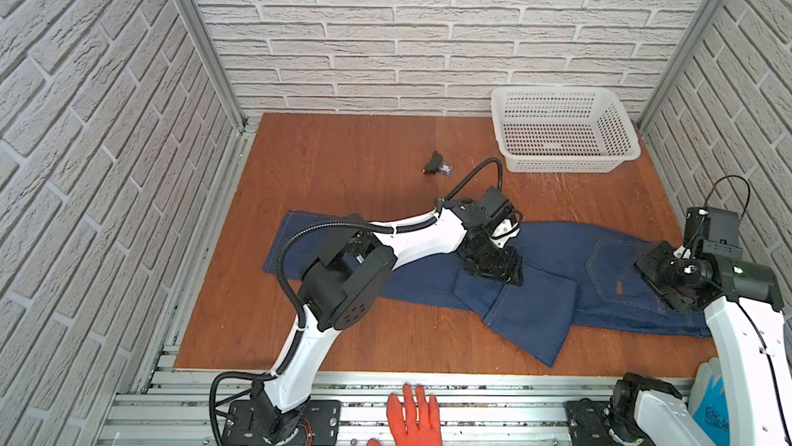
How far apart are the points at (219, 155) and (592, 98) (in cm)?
106.7
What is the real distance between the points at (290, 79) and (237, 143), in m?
0.258
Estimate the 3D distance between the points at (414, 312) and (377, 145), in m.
0.485
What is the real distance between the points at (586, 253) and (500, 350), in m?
0.297
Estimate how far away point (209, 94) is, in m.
1.124
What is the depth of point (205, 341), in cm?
84.6
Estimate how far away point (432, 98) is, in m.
1.226
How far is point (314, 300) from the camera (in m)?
0.576
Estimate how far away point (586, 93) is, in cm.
121.6
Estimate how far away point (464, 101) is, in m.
1.234
